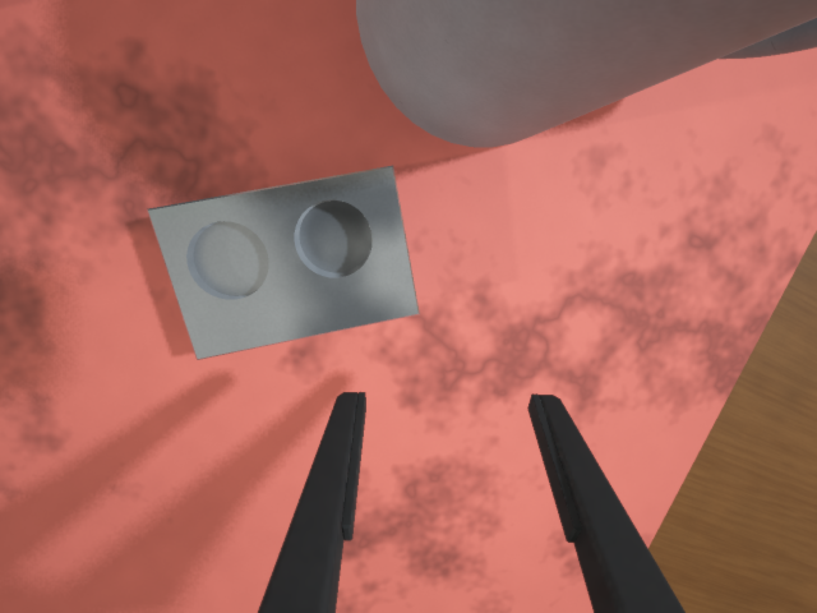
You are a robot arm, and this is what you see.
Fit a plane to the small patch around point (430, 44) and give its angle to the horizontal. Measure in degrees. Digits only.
90
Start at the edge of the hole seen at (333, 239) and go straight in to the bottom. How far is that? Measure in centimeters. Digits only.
1.0
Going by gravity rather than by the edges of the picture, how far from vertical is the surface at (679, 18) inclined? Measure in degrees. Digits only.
0
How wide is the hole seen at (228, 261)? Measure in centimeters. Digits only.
2.3
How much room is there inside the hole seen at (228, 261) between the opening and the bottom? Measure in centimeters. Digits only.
0.5
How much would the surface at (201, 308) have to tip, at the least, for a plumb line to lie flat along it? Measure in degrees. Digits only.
90
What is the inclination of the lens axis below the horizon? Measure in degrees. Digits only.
75
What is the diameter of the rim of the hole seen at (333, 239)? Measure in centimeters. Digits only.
2.3
